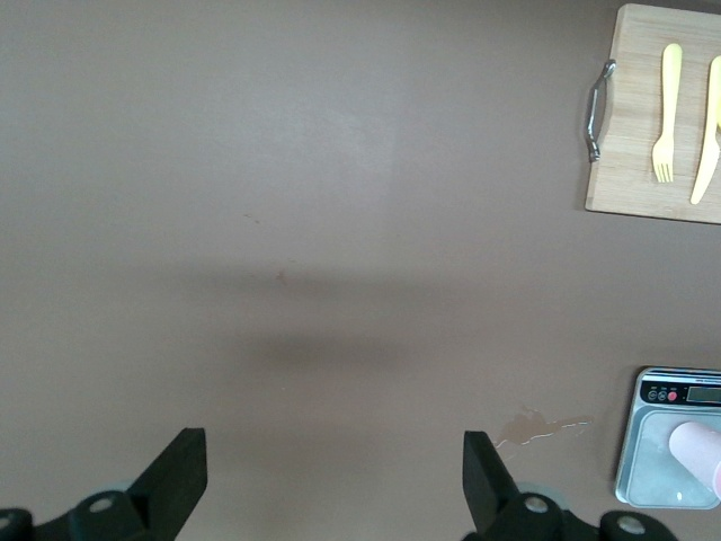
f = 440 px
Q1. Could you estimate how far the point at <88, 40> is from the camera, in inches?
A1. 18.8 inches

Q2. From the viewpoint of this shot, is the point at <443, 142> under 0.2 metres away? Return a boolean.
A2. False

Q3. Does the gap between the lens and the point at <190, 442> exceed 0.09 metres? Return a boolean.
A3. True

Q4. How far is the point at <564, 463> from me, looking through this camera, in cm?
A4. 61.8 centimetres

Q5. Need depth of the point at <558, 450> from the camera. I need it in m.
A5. 0.614 metres

